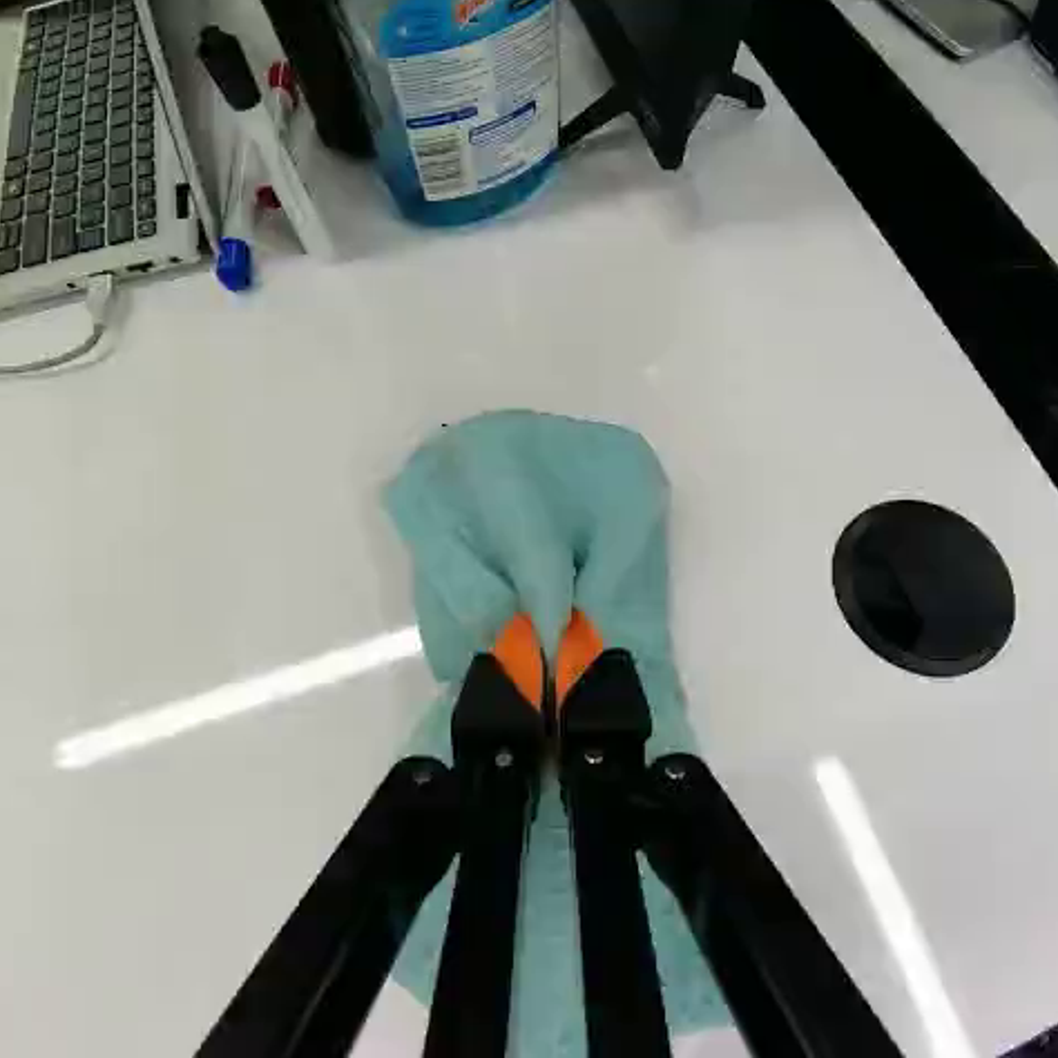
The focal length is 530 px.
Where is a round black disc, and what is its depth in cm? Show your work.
Position in the image: (922, 585)
Opposite edges: (836, 544), (1010, 631)
Size in pixels = √((1010 - 836)² + (631 - 544)²) = 195 px
Physical size ≈ 9.2 cm
Depth = focal length · physical size / size in pixels = 530 · 9.2 / 195 = 25.0 cm
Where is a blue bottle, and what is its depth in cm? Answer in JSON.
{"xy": [469, 121], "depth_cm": 27.9}
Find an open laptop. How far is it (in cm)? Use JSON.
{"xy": [74, 132], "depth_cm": 34.8}
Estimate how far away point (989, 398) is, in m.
0.304
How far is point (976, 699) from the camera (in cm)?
25.1
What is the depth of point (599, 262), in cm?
33.0
